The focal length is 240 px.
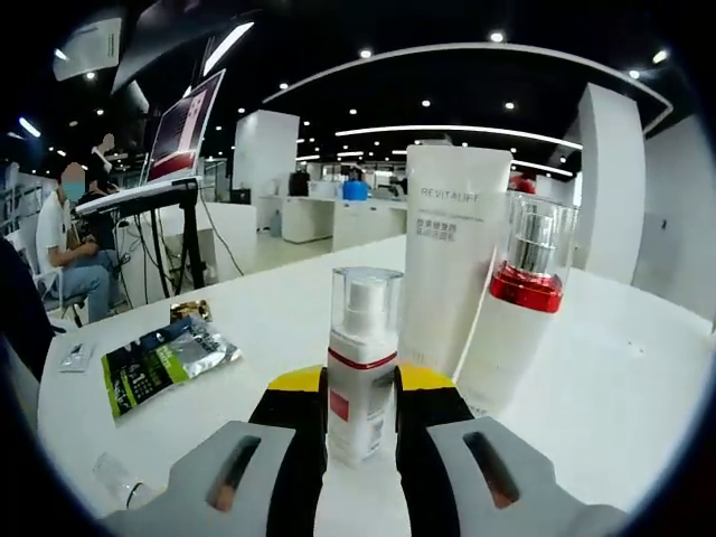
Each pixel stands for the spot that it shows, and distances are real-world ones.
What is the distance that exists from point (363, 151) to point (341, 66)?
2813 mm

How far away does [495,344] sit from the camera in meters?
0.093

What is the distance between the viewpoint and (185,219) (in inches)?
19.44

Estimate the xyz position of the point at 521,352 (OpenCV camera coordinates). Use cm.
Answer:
(7.5, 4.1, 8.5)

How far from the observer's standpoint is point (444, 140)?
4702 millimetres

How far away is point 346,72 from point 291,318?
3.756m

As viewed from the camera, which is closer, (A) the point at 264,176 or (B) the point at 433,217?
(B) the point at 433,217

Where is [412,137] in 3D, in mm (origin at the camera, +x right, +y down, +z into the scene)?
(1217, -2957, 4852)

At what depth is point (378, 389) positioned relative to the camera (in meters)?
0.100

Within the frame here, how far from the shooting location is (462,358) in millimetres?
112

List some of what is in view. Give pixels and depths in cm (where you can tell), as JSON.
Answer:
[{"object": "small pump bottle", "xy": [360, 369], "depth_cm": 9.6}, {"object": "white table", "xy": [627, 380]}, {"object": "red collar", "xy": [524, 293], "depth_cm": 8.2}, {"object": "green foil sachet", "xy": [168, 358], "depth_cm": 16.4}, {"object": "tall white tube", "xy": [453, 257], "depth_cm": 11.3}]

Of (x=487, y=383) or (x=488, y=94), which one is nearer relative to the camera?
(x=487, y=383)

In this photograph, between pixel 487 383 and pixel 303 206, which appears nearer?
pixel 487 383

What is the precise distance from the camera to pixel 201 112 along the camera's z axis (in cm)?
31.8

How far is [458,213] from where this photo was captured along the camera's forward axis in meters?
0.109

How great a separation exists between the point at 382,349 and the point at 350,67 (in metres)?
3.709

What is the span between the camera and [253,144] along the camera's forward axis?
366.2cm

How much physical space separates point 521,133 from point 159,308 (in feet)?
17.148
